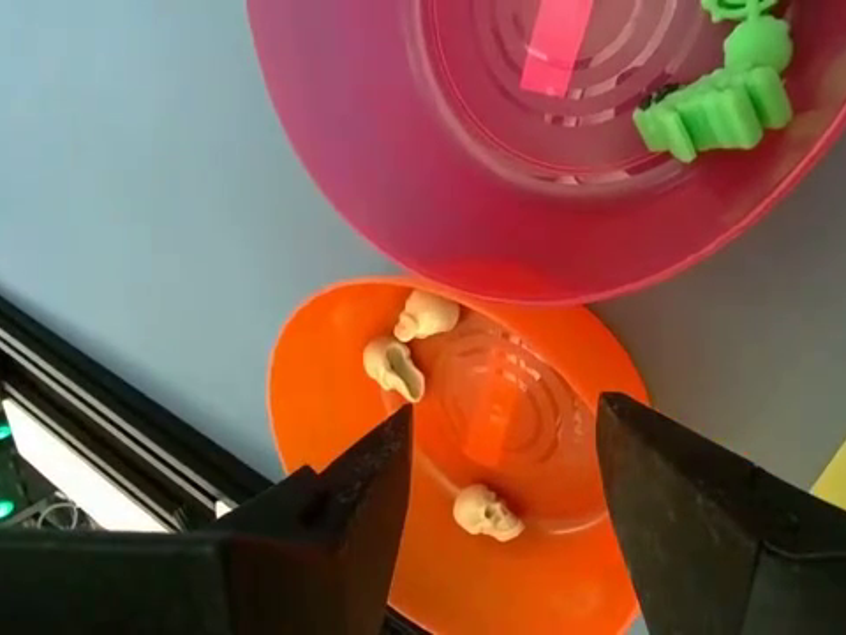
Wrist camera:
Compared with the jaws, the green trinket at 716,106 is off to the right.
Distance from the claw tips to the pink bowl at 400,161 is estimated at three inches.
